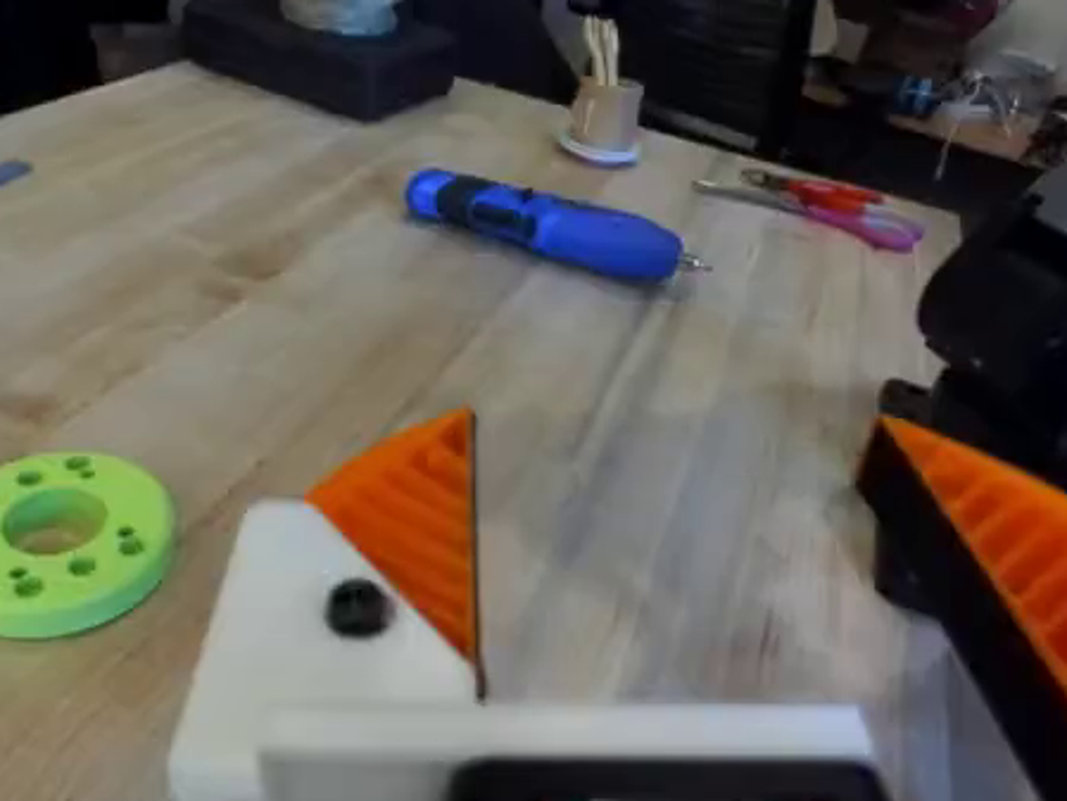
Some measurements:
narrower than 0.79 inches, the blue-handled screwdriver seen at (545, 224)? Nope.
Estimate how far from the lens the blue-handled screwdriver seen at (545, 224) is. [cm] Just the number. 61.2
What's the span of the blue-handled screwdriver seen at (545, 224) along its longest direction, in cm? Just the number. 21.4
